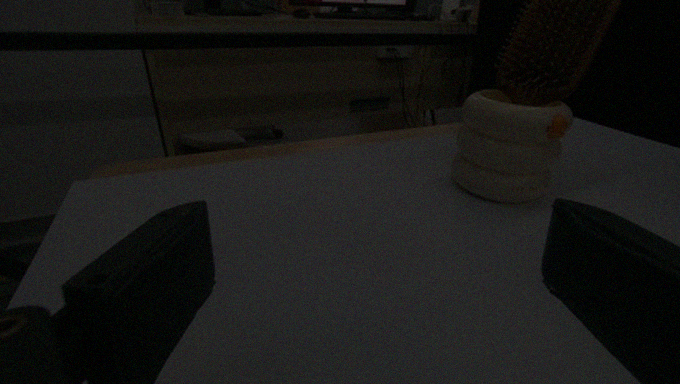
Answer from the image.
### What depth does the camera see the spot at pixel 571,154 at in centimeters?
About 48.6 centimeters.

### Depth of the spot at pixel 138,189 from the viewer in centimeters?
About 35.4 centimeters.

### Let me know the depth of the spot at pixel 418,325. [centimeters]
About 21.3 centimeters.

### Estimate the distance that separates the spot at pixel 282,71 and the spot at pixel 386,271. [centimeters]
About 130.4 centimeters.

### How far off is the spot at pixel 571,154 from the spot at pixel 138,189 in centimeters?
About 55.1 centimeters.

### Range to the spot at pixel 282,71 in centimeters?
About 141.0 centimeters.

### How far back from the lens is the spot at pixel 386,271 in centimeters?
About 25.7 centimeters.

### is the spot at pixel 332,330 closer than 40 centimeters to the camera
Yes.

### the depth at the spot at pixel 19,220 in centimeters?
About 118.9 centimeters.

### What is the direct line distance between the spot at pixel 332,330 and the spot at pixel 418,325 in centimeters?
About 5.2 centimeters.

